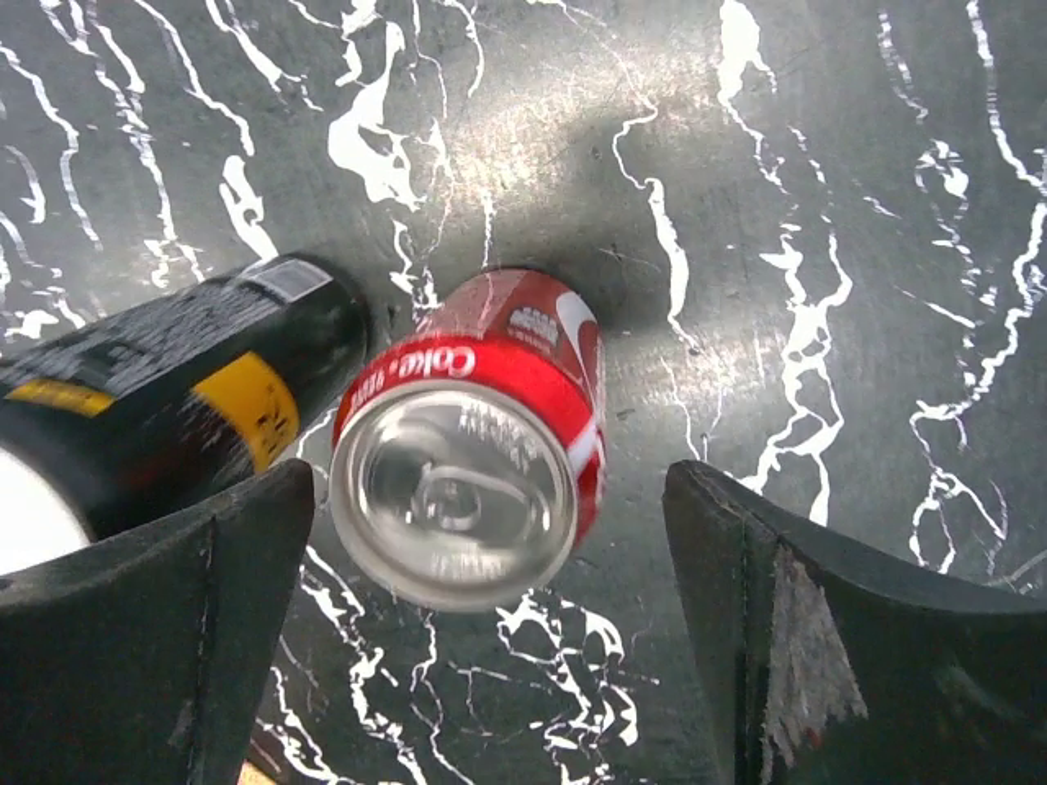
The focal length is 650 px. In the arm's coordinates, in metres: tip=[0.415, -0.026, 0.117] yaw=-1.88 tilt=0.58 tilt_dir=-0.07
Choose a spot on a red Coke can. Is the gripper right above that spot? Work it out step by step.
Red Coke can: at (467, 466)
Spot straight below the gripper: (489, 470)
Error right in the picture: about -0.002 m
Error up in the picture: about 0.008 m
Picture right, in the arm's axes = (cos(yaw), sin(yaw)) = (cos(-1.88), sin(-1.88)) = (-0.304, -0.953)
Picture up, in the arm's axes = (-sin(yaw), cos(yaw)) = (0.953, -0.304)
Move = error right * picture right + error up * picture up = -0.002 * (-0.304, -0.953) + 0.008 * (0.953, -0.304) = (0.008, -0.001) m
Goal = tip + move = (0.415, -0.026) + (0.008, -0.001) = (0.423, -0.027) m
Length of the move = sqrt(0.008^2 + (-0.001)^2) = 0.008 m
Lined up (within 0.02 m)? 0.008 < 0.02, so yes
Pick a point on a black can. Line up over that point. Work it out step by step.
Black can: at (154, 408)
Spot straight below the gripper: (489, 470)
Error right in the picture: about -0.068 m
Error up in the picture: about 0.018 m
Picture right, in the arm's axes = (cos(yaw), sin(yaw)) = (cos(-1.88), sin(-1.88)) = (-0.304, -0.953)
Picture up, in the arm's axes = (-sin(yaw), cos(yaw)) = (0.953, -0.304)
Move = error right * picture right + error up * picture up = -0.068 * (-0.304, -0.953) + 0.018 * (0.953, -0.304) = (0.038, 0.059) m
Goal = tip + move = (0.415, -0.026) + (0.038, 0.059) = (0.453, 0.033) m
Length of the move = sqrt(0.038^2 + 0.059^2) = 0.070 m
Lined up before moving (within 0.02 m)? 0.070 >= 0.02, so no
